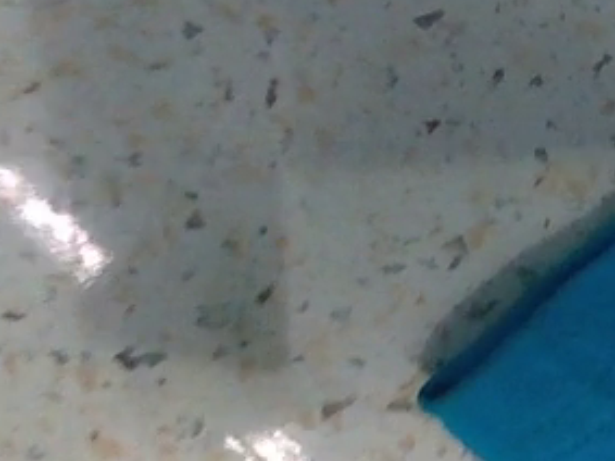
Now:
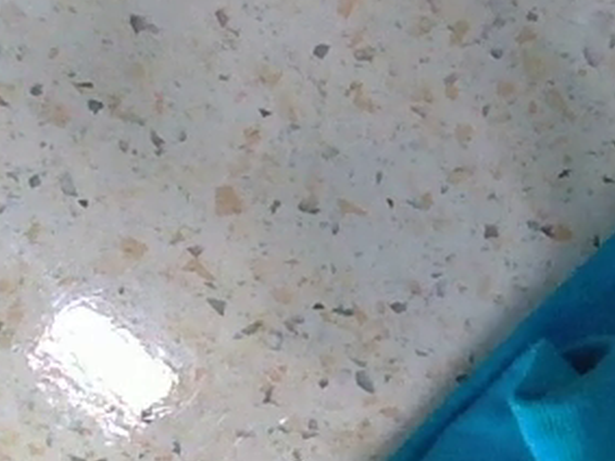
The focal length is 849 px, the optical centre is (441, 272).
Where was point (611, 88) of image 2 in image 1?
out of view
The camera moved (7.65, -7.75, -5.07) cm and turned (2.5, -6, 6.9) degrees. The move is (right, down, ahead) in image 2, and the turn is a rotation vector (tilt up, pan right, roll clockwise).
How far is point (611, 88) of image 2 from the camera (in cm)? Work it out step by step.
Same point in image 1: out of view, so can't triangulate
Depth by eye ~ 12.5 cm
